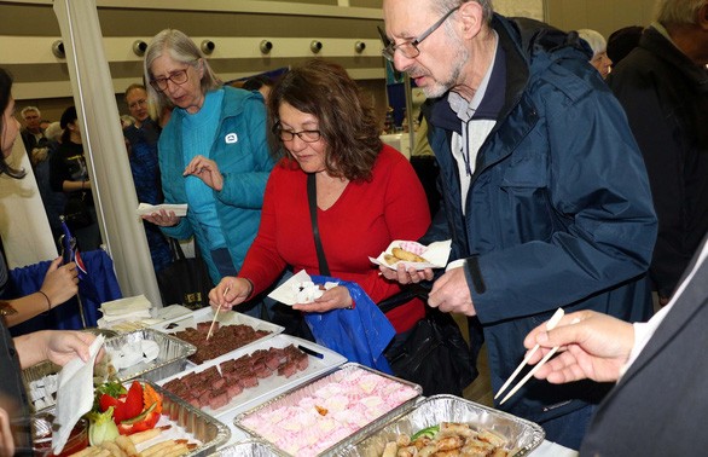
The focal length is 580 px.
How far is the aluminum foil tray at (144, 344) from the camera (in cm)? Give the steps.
Edge pixels: (104, 350), (195, 350)
Real size ≈ 36.4 cm
Size in pixels = 195 - 104 = 91 px
Distance from the camera = focal length × real size / size in pixels = 580 × 36.4 / 91 = 232.0 cm
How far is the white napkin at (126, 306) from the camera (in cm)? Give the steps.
Edge pixels: (99, 310), (150, 301)
Real size ≈ 25.3 cm
Size in pixels = √((150 - 99)² + (310 - 301)²) = 52 px
Distance from the camera = focal length × real size / size in pixels = 580 × 25.3 / 52 = 282.2 cm
